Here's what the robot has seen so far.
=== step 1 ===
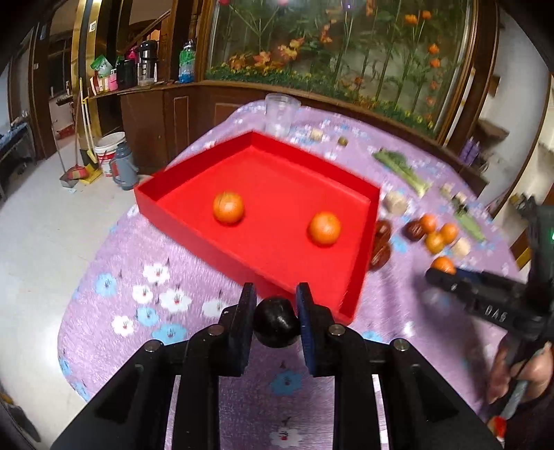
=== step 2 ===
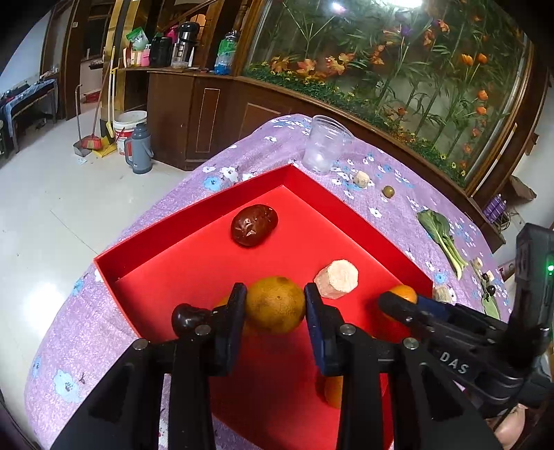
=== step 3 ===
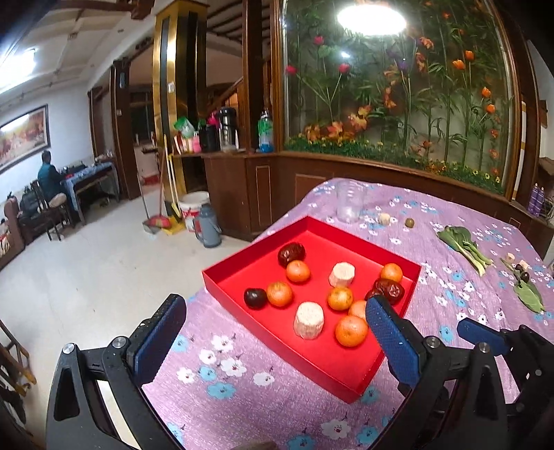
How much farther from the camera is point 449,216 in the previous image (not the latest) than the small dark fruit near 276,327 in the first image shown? 39cm
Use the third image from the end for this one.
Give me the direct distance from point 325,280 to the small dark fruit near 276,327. approximately 11cm
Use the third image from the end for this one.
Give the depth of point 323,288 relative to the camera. approximately 19cm
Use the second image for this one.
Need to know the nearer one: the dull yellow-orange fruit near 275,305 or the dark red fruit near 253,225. the dull yellow-orange fruit
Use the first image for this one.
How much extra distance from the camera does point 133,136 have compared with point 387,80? approximately 20cm
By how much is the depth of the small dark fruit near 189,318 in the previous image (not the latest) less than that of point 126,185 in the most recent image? 270cm
